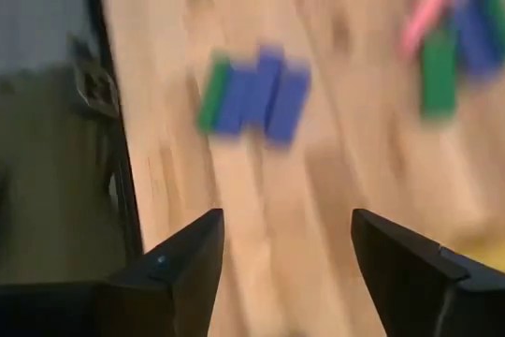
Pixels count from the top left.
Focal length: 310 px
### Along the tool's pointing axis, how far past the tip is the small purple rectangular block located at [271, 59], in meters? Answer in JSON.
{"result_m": 0.205}

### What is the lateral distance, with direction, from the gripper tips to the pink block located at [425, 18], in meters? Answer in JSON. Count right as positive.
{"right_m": 0.123}

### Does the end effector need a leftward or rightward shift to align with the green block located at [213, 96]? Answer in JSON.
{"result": "left"}

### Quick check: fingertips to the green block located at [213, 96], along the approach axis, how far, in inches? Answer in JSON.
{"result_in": 7.9}

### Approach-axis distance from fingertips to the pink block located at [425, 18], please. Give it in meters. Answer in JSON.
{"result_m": 0.188}

